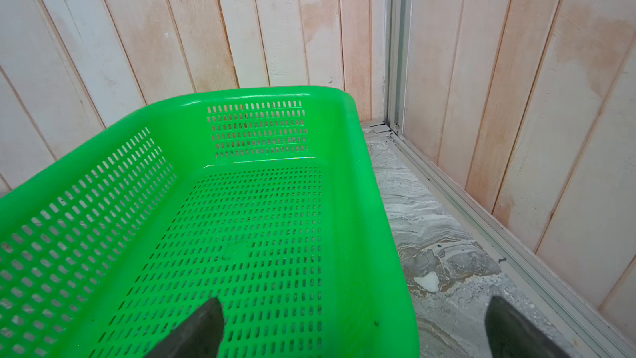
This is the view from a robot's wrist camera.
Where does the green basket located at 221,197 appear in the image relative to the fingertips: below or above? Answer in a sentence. In the image, the green basket located at 221,197 is above the fingertips.
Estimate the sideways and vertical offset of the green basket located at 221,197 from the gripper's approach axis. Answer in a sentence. Shift 6.7 in to the left and 3.9 in down.
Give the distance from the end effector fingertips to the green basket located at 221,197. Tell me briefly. Looks like 11.5 in.
